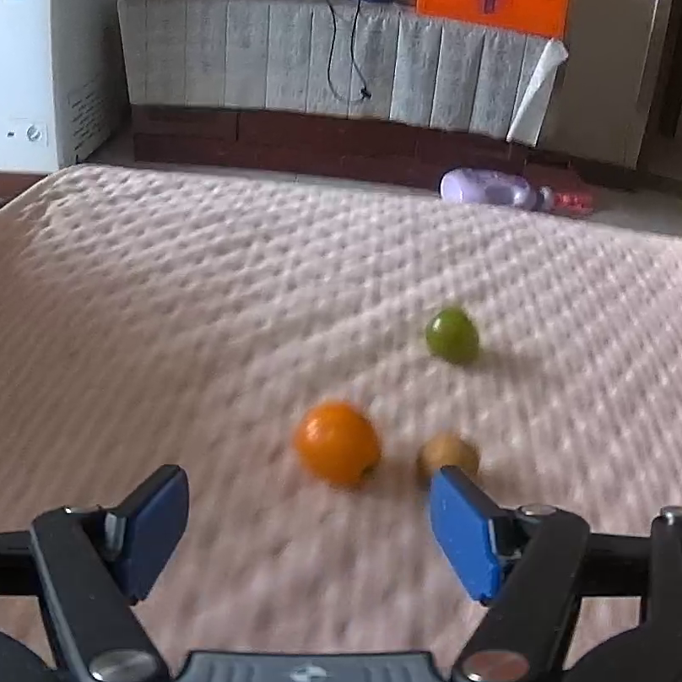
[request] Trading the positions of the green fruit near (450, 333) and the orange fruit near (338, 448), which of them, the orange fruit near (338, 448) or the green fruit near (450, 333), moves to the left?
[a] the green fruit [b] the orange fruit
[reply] [a] the green fruit
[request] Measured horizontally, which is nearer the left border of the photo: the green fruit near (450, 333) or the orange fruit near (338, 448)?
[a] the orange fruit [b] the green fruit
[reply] [a] the orange fruit
